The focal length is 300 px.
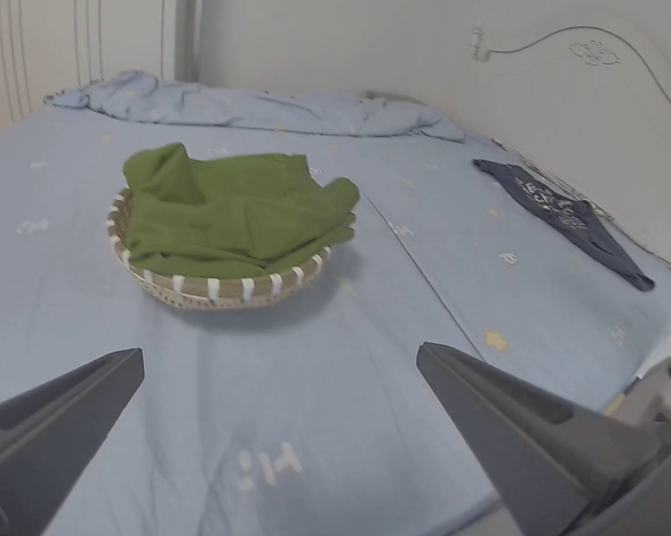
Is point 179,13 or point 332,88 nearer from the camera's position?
point 179,13

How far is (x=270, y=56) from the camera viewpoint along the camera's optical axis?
1481mm

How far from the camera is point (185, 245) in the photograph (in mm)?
244

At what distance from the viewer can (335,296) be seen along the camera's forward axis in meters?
0.397

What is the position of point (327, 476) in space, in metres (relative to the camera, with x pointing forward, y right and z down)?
(0.240, -0.001, 0.181)

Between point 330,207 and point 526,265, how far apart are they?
1.495ft

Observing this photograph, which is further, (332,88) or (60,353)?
(332,88)

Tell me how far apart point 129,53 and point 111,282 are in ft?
4.008

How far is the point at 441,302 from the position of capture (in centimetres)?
43.8

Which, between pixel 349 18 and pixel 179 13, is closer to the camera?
pixel 179 13

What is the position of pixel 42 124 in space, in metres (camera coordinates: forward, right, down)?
(0.552, -0.866, -0.393)

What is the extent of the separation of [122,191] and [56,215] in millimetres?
170

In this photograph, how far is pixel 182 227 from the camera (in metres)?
0.260

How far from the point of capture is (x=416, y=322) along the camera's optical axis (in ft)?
1.308

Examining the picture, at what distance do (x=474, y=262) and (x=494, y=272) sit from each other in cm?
4.0

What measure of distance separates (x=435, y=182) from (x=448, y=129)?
1.843 ft

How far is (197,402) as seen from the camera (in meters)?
0.251

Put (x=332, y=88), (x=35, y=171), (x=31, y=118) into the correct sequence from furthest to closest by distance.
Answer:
(x=332, y=88), (x=31, y=118), (x=35, y=171)

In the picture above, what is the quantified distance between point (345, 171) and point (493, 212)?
38.9cm

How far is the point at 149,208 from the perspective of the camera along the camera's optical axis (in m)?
0.252

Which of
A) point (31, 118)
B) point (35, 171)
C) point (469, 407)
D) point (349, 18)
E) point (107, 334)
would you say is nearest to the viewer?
point (469, 407)

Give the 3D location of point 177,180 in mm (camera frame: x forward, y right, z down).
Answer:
(337, -202, -108)

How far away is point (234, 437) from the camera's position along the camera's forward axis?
24.1cm
